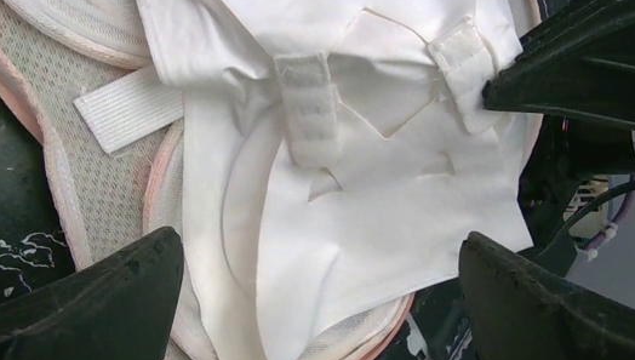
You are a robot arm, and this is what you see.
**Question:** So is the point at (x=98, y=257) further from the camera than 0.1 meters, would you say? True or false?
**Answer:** true

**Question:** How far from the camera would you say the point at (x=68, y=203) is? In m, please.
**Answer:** 0.180

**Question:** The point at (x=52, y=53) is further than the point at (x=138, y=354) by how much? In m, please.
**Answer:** 0.064

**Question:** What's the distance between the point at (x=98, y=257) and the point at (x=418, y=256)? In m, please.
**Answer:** 0.137

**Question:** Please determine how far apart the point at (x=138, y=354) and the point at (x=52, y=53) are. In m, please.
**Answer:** 0.116

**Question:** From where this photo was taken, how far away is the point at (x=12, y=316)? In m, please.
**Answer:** 0.084

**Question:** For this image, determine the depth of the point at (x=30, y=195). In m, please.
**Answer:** 0.196

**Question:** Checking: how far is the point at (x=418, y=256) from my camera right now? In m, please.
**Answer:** 0.243

